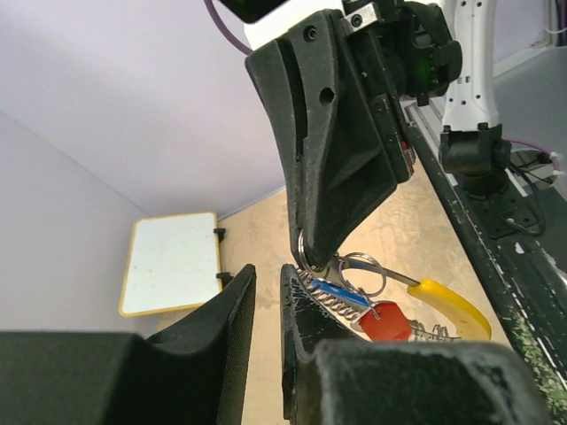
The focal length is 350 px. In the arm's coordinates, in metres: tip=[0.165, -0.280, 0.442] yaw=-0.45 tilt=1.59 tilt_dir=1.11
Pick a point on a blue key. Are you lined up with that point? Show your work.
Blue key: pixel (338, 293)
Where the gripper would land if it went straight down: below the picture
Offset right in the picture ≈ 0.019 m
Offset up in the picture ≈ -0.003 m
Picture right, in the arm's axes = (cos(yaw), sin(yaw)) = (cos(-0.45), sin(-0.45)) = (0.900, -0.435)
Picture up, in the arm's axes = (-sin(yaw), cos(yaw)) = (0.435, 0.900)
Move = offset right * picture right + offset up * picture up = 0.019 * (0.900, -0.435) + (-0.003) * (0.435, 0.900) = (0.016, -0.011) m
Target = tip + move = (0.165, -0.280) + (0.016, -0.011) = (0.181, -0.291) m
Length of the move = sqrt(0.016^2 + (-0.011)^2) = 0.019 m
Lined up (within 0.02 m)? 0.019 < 0.02, so yes
